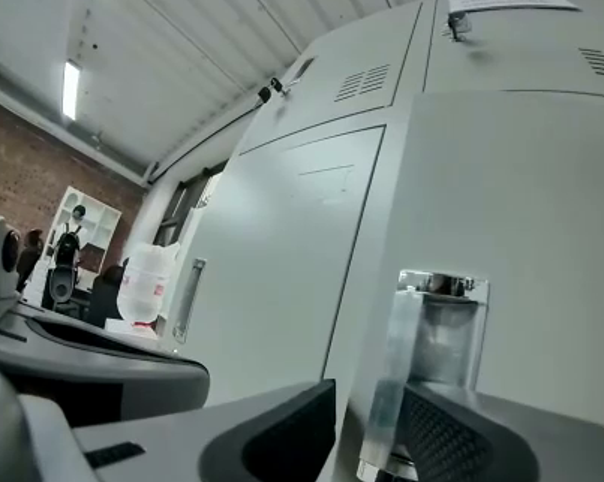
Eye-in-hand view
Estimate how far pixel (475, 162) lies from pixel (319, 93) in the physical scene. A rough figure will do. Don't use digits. twenty-seven centimetres
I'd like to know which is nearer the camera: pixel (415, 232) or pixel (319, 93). pixel (415, 232)
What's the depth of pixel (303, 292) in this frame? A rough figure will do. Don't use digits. seventeen centimetres
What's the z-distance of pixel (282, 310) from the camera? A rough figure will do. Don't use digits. eighteen centimetres
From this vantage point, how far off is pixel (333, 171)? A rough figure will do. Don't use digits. twenty-one centimetres
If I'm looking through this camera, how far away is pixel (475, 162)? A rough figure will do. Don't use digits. thirteen centimetres
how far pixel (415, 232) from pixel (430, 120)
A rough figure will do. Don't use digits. eleven centimetres
